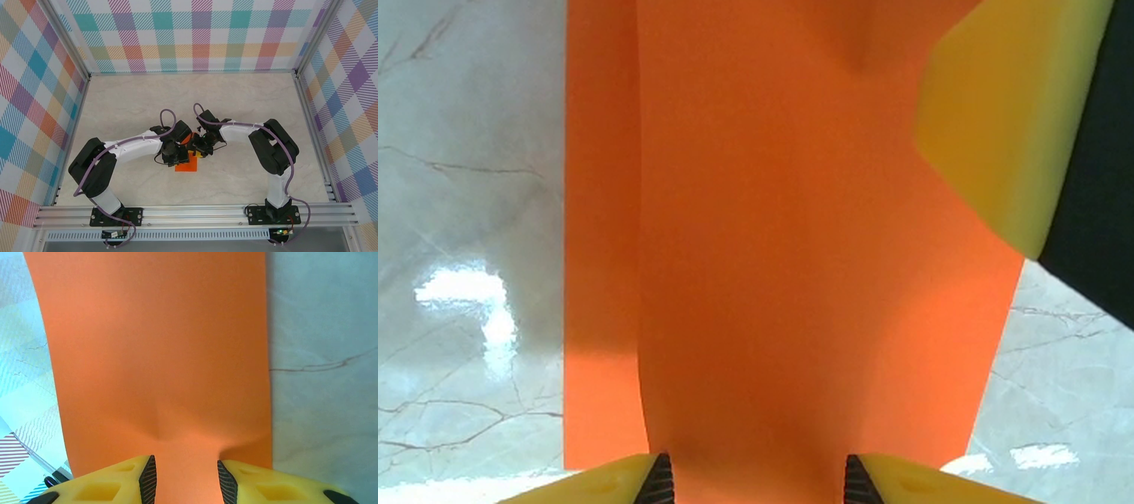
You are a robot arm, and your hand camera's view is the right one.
Getting the TCP in line with the orange paper sheet at pixel (791, 229) takes 0.6 cm right and 3.0 cm up.
The estimated depth of the orange paper sheet at pixel (791, 229) from the camera is 10.8 cm.
